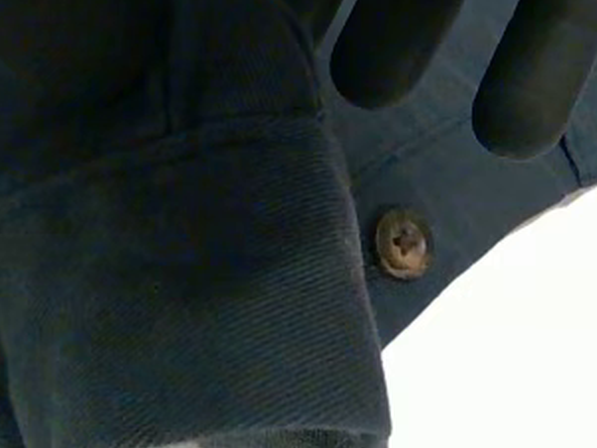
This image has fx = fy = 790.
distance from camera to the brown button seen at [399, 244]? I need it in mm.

226

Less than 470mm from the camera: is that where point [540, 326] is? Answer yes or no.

yes

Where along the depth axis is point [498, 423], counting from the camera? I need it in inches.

8.7

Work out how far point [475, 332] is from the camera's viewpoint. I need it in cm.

23.1

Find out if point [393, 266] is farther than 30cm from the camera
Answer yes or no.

no

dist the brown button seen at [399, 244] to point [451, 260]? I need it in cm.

2.1

